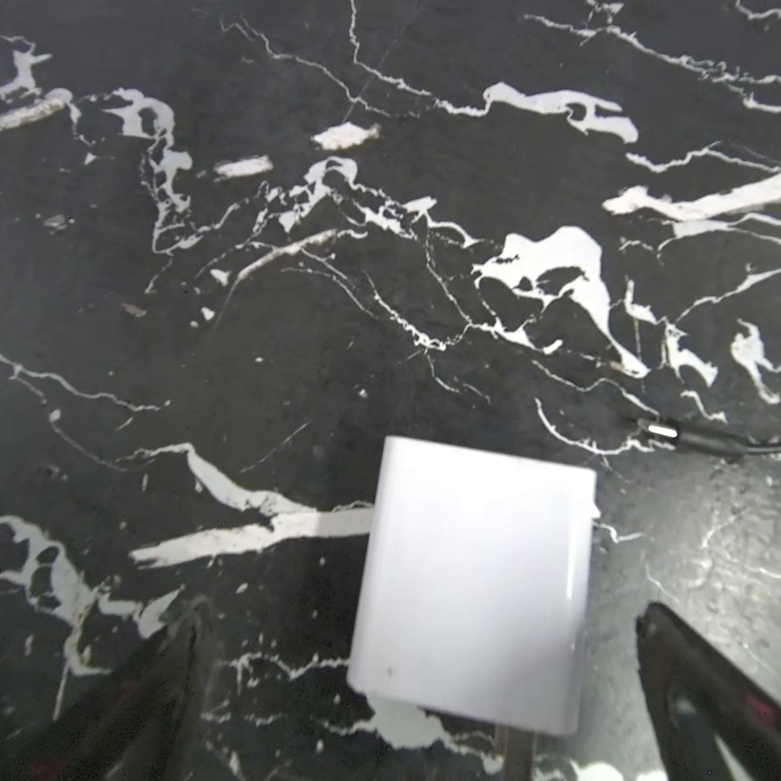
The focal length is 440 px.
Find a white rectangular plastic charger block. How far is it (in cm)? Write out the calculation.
Pixel: (470, 619)
Opposite edges: (365, 567), (585, 603)
Size in pixels = sqrt((585 - 365)**2 + (603 - 567)**2) = 223 px
True size ~ 4.7 cm
Depth = focal length * true size / size in pixels = 440 * 4.7 / 223 = 9.3 cm
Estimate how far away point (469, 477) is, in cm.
9.5
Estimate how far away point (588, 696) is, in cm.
11.1
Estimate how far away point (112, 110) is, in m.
0.151
